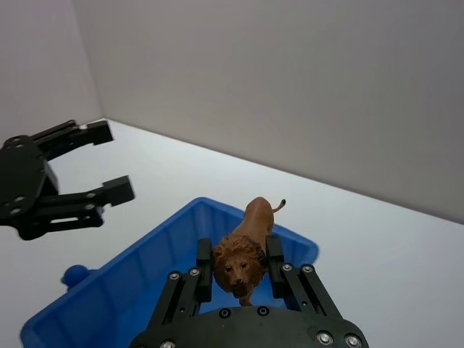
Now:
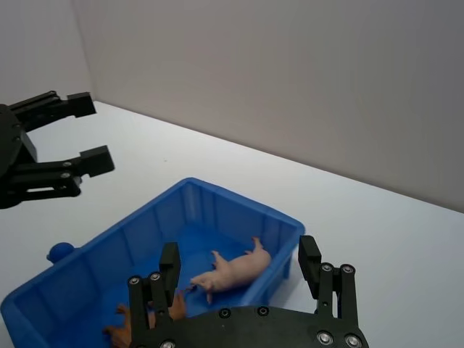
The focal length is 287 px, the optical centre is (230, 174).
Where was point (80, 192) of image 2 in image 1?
[102, 222]
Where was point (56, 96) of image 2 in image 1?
[75, 125]
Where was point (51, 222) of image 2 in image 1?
[61, 242]
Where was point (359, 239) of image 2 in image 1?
[370, 256]
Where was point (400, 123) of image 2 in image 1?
[405, 140]
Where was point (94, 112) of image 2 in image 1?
[111, 139]
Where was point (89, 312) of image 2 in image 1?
[105, 336]
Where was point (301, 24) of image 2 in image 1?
[306, 45]
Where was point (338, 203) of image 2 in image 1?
[346, 219]
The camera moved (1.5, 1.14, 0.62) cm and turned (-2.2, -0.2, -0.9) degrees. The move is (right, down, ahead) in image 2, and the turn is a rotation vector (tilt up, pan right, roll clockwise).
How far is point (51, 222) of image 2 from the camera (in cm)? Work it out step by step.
Match in image 1: (61, 242)
Lens distortion: small
Corrected for the turn = (61, 242) rotated by (2.2, 0.2, 0.9) degrees = (63, 228)
Parallax in x = 63 - 51 = 12 px
Pixels from centre = 63 - 230 = -167 px
Depth = (focal length * move right - pixels from centre * move ahead) / parallax = (287 * 1.5 - (-167) * 0.62) / 12 = (430.5 - (-103.54)) / 12 = 534.04 / 12 = 44.5 cm
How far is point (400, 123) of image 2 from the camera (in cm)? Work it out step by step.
Match in image 1: (405, 140)
Lens distortion: small
Corrected for the turn = (405, 140) rotated by (2.2, 0.2, 0.9) degrees = (408, 131)
Parallax in x = 408 - 400 = 8 px, too small to triangulate
Estimated depth: about 42.6 cm
